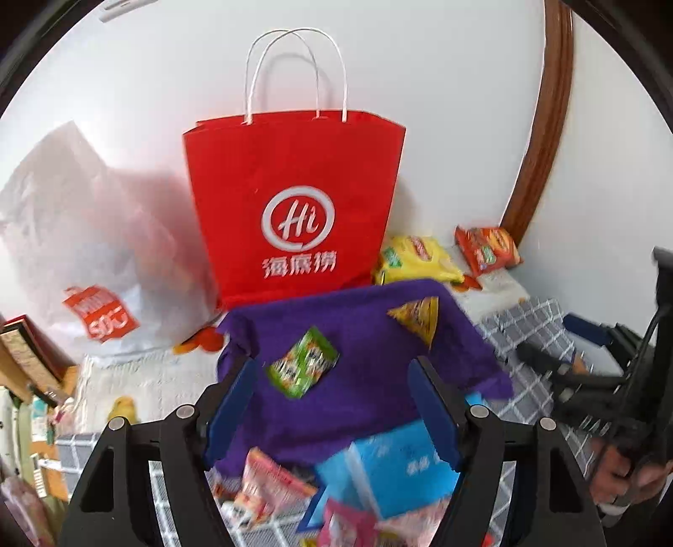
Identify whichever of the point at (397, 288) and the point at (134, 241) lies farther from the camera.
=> The point at (397, 288)
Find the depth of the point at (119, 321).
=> Approx. 9.1 inches
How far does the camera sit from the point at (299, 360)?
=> Approx. 10.9 inches
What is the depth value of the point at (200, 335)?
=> Approx. 13.4 inches
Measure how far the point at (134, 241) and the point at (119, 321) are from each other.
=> Approx. 4.1 inches
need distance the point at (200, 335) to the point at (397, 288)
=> Approx. 12.1 inches
